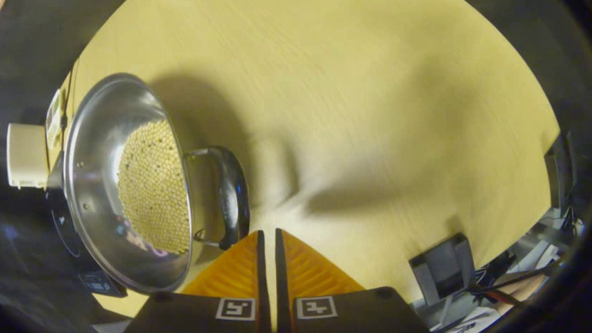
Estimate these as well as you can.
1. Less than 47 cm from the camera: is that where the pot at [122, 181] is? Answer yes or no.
yes
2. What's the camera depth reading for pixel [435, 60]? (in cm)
about 15.8 cm
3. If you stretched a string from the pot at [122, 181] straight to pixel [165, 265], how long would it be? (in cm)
about 15.7 cm
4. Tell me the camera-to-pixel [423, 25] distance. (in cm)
about 15.6 cm
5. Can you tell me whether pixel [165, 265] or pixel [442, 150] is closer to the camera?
pixel [442, 150]
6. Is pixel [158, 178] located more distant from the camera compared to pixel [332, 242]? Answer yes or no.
yes
